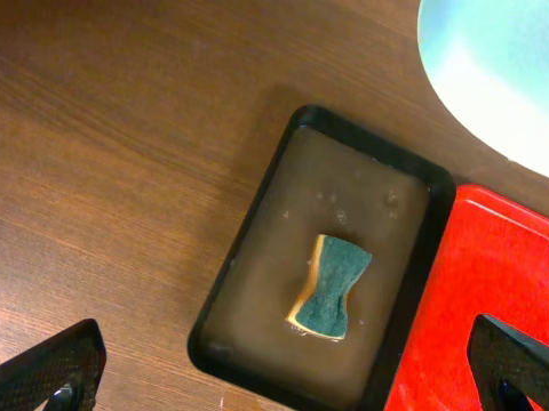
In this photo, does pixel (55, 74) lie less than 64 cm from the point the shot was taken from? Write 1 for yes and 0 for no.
1

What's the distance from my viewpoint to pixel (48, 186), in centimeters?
Close to 36.0 cm.

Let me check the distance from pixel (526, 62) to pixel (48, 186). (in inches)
Just about 15.3 in.

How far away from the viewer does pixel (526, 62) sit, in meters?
The camera is 0.175 m from pixel (526, 62).

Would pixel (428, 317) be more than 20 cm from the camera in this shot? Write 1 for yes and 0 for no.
1

